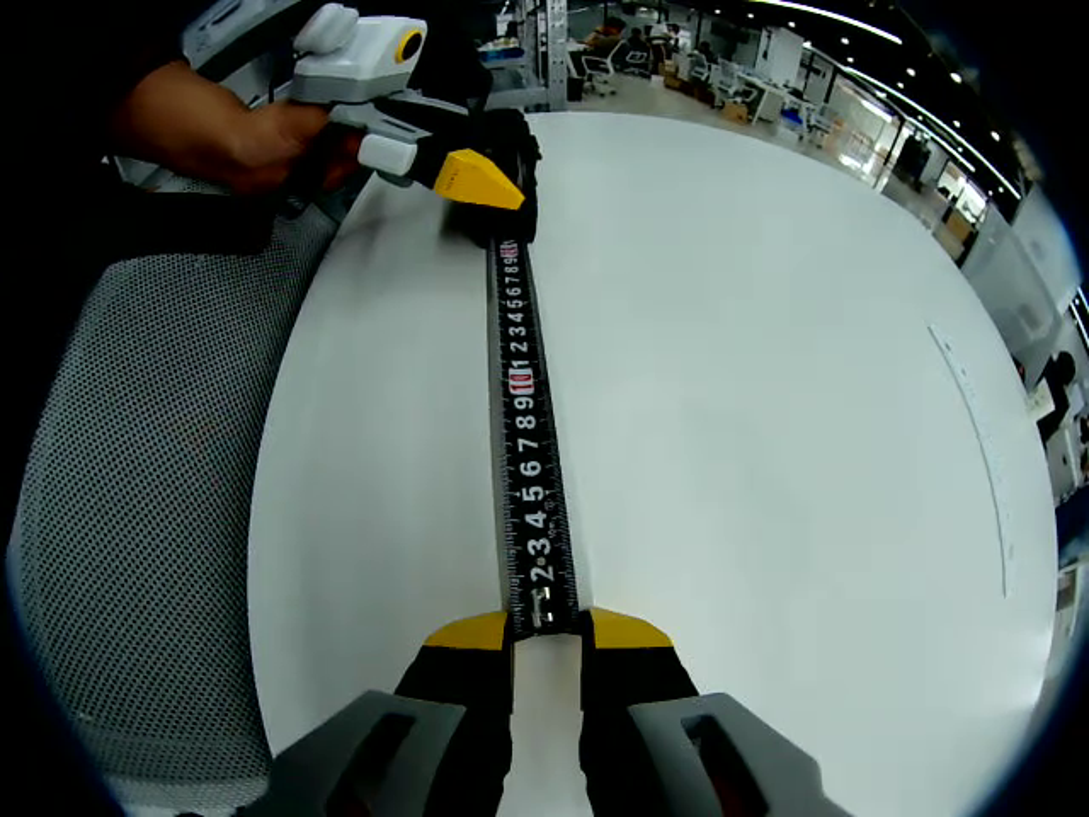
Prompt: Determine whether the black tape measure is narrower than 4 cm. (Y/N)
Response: Y.

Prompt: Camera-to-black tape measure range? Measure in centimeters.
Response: 10.7

